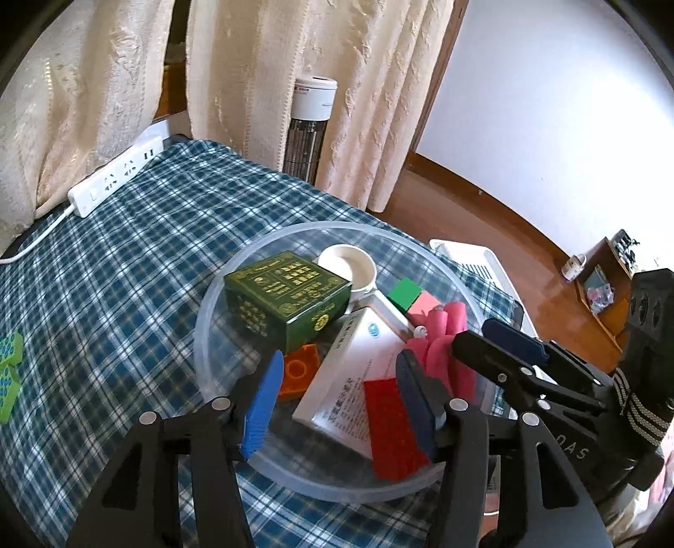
Query: In the actual world, the green-and-pink block @ x=411, y=295 is how far from the white medicine carton @ x=354, y=367? Round it.
Result: approx. 8 cm
Query: Pixel x=167, y=197 closer than 40 cm to the lens?
Result: yep
Query: Which is the far one, the white medicine carton @ x=354, y=367 or the green-and-pink block @ x=411, y=295?
Result: the green-and-pink block
Query: In this picture, how far from the camera is the red flat block @ x=392, y=426? Round it.
Result: approx. 13 cm
Query: Of the white cup @ x=350, y=266 and pixel x=282, y=339, which sits deeper in the scene?
Result: the white cup @ x=350, y=266
Query: I need the actual distance from the red flat block @ x=392, y=426 to pixel x=232, y=193, not the on-screen one. Round it.
Result: approx. 30 cm
Query: Is the green printed box @ x=287, y=295 nearer the camera than pixel x=472, y=175 is?
Result: yep
Query: Checking: how far is the orange brick @ x=300, y=371 from my camera right now? Round it.
Result: approx. 16 cm
